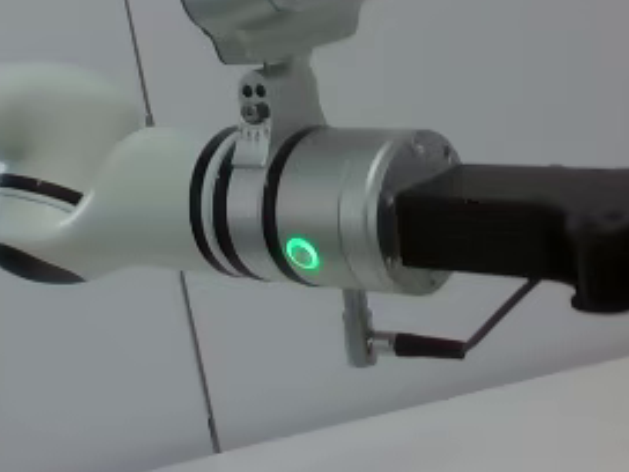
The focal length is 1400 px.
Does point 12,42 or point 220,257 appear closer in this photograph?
point 220,257

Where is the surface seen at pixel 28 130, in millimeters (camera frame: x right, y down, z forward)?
(-112, -41, 542)

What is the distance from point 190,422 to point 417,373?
0.145 metres

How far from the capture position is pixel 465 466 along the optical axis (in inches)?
29.94

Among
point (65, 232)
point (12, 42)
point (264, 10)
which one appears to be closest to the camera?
point (264, 10)

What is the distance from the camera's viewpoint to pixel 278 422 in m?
0.875

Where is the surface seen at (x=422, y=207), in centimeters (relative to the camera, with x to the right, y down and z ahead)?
(3.4, -0.9, 45.0)

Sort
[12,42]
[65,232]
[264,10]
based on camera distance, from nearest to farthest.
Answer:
[264,10] → [65,232] → [12,42]

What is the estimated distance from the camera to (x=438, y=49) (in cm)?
86.3

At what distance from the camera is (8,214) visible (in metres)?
0.548

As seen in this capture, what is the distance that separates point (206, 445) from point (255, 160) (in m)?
0.415

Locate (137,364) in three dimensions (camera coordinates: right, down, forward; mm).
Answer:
(-107, 78, 852)

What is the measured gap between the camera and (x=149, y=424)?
0.859 metres

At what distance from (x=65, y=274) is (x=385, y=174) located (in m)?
0.161

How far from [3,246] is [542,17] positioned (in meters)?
0.438

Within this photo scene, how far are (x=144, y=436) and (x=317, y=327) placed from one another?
125 mm

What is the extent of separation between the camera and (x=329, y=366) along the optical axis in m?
0.877

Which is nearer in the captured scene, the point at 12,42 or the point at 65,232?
the point at 65,232

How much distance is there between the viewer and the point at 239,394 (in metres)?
0.867

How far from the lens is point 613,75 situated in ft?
2.916

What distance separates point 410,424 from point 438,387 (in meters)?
0.051

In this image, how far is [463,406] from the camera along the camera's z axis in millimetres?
870
